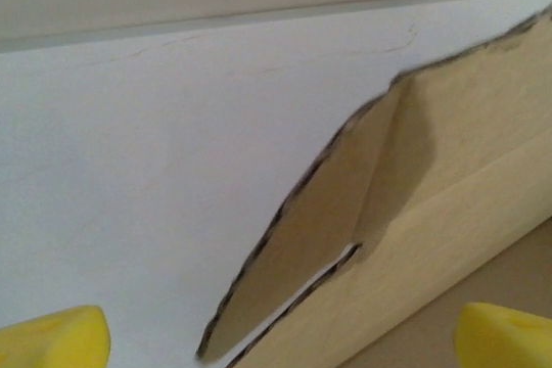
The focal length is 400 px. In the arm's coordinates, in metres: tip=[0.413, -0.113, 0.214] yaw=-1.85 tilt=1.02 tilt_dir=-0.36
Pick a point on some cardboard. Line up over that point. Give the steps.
Cardboard: pixel (452, 165)
Where the gripper would land: (281, 324)
Gap right in the image ≈ 0.038 m
Gap up in the image ≈ 0.031 m
Image right, in the arm's axes = (cos(yaw), sin(yaw)) = (cos(-1.85), sin(-1.85)) = (-0.276, -0.961)
Image up, in the arm's axes = (-sin(yaw), cos(yaw)) = (0.961, -0.276)
Move = gap right · image right + gap up · image up = 0.038 · (-0.276, -0.961) + 0.031 · (0.961, -0.276) = (0.019, -0.045) m
New position = tip + move = (0.413, -0.113) + (0.019, -0.045) = (0.432, -0.158) m
Distance to move = √(0.019² + (-0.045)²) = 0.049 m
Lined up before moving (within 0.02 m)? 0.049 ≥ 0.02, so no
